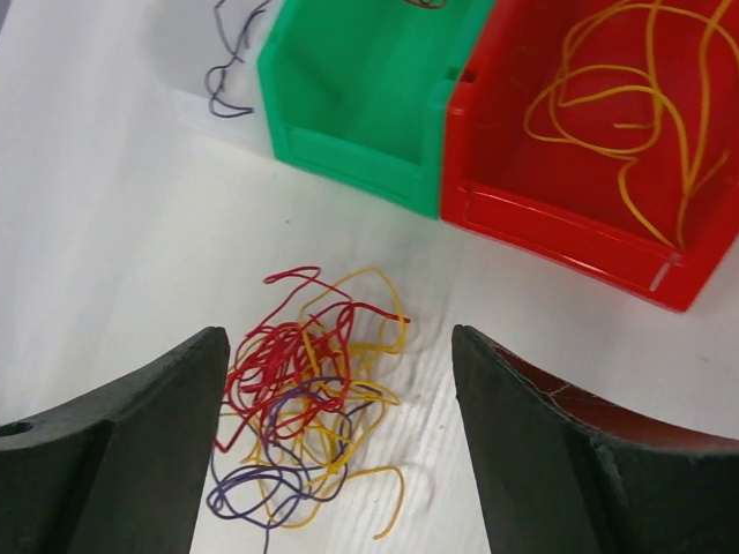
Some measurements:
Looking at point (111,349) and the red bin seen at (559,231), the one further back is point (111,349).
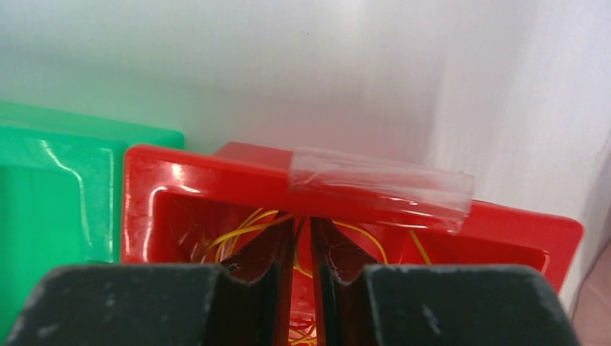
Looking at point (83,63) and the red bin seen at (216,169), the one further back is point (83,63).
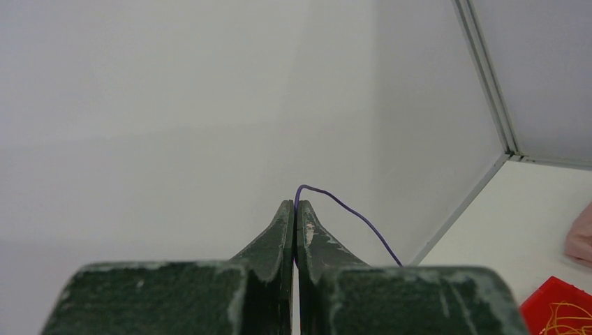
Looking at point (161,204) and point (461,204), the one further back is point (461,204).
